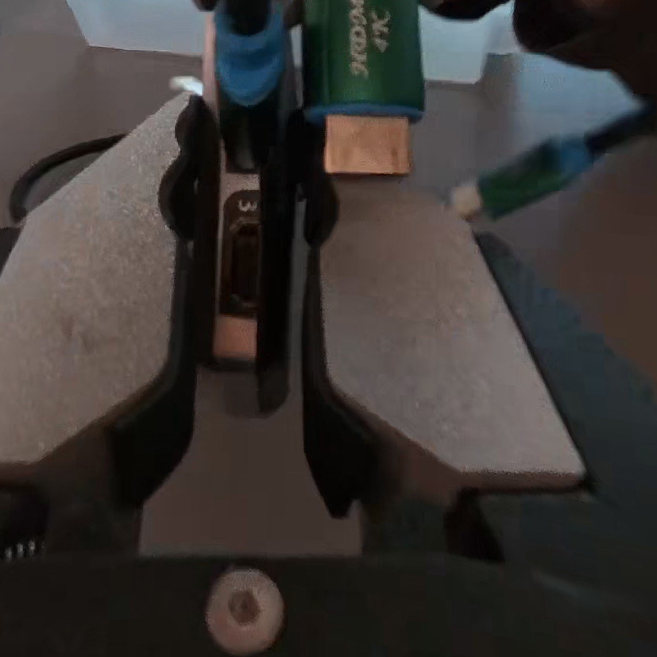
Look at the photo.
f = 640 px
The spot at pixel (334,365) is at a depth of 7.8cm.
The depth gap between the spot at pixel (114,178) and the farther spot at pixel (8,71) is 29.3cm.
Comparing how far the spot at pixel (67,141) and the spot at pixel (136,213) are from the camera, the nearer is the spot at pixel (136,213).
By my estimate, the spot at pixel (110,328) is 7.9cm from the camera.
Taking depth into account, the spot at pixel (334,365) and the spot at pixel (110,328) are 2.8cm apart.
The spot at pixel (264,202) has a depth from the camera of 11.2cm.
